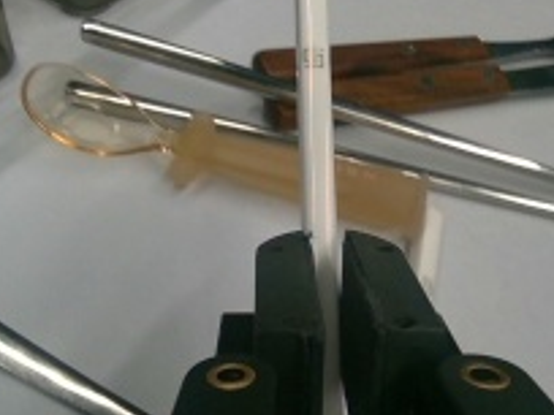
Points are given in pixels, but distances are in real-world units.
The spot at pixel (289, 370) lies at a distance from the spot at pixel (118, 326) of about 95 mm.
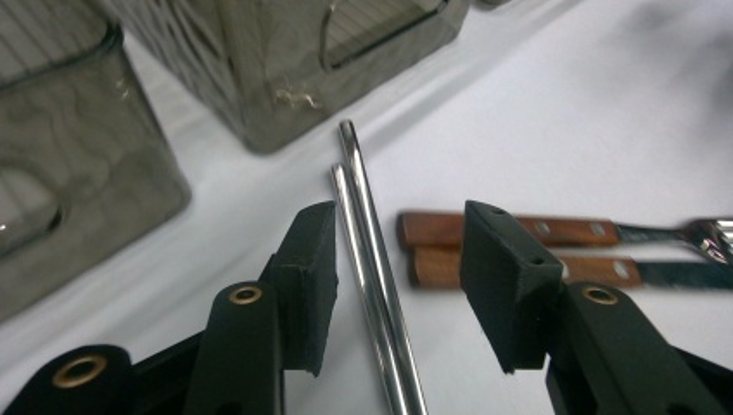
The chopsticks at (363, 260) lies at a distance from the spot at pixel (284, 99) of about 71 mm.
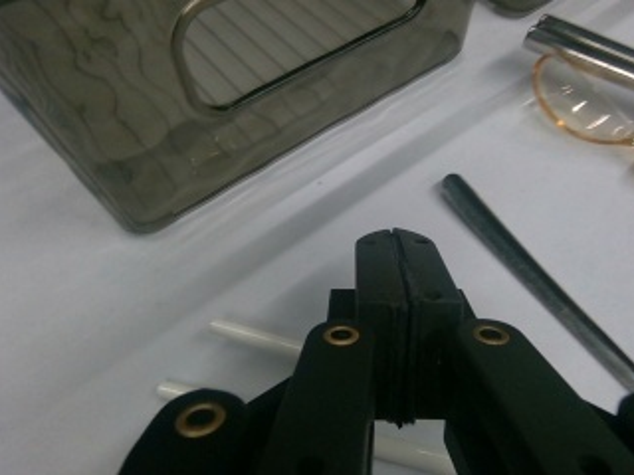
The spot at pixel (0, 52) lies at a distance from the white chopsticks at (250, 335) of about 84 mm.
